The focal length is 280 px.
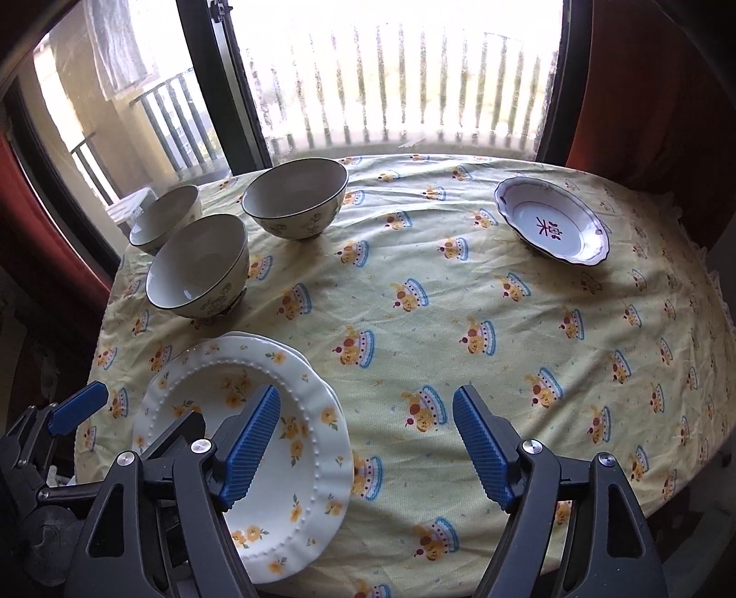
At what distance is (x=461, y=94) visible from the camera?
464 mm

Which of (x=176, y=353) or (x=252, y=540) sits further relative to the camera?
(x=176, y=353)

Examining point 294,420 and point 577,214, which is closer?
point 294,420

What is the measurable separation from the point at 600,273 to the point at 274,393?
0.39 meters

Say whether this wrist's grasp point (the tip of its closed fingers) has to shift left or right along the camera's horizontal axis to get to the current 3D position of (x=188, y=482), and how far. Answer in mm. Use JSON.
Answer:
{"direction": "left", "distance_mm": 50}

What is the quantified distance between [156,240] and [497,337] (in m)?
0.40

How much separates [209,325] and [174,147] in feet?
7.92

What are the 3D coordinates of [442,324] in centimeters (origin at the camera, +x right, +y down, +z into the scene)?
(7.2, 0.9, 25.9)

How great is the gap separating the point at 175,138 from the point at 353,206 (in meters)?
2.33

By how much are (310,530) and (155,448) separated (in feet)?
0.38

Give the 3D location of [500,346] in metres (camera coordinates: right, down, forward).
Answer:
(0.126, 0.028, 0.242)

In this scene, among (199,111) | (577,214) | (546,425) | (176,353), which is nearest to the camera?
(546,425)

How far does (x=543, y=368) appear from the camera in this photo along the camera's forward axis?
226mm

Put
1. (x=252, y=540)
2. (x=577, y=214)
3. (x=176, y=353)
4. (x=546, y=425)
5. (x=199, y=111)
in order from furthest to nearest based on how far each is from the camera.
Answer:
1. (x=199, y=111)
2. (x=577, y=214)
3. (x=176, y=353)
4. (x=546, y=425)
5. (x=252, y=540)

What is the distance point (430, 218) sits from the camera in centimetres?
33.6

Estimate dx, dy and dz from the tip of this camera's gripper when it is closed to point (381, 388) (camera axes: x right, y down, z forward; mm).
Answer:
(12, 24, 104)

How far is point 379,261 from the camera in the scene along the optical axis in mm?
305

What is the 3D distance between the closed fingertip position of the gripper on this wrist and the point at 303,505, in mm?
104

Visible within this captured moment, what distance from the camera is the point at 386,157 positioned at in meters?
0.42

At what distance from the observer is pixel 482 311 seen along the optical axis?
0.860 feet

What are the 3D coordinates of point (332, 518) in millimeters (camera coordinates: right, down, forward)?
(-21, 129, 146)

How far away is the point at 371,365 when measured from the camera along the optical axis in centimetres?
24.4

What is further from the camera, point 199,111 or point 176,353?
point 199,111

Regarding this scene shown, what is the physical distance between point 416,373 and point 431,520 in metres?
0.13

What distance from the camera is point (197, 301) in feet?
0.70

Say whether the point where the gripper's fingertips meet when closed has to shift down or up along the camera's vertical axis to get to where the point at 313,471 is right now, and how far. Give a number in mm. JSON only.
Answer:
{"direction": "down", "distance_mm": 67}

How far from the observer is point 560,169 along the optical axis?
1.318 feet
